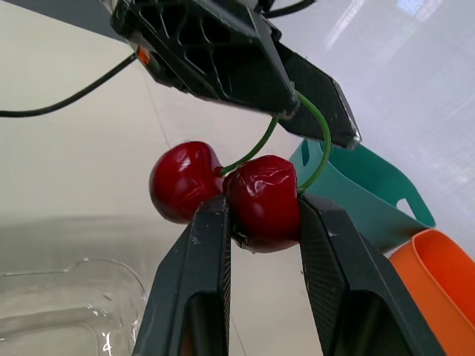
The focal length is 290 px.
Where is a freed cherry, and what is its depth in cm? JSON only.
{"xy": [185, 177], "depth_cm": 9.9}
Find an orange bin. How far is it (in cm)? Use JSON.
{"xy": [424, 277], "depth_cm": 36.2}
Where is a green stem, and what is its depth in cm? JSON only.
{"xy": [327, 137], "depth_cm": 9.3}
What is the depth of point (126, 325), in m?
0.27
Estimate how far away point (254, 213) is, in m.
0.09
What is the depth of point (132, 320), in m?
0.28
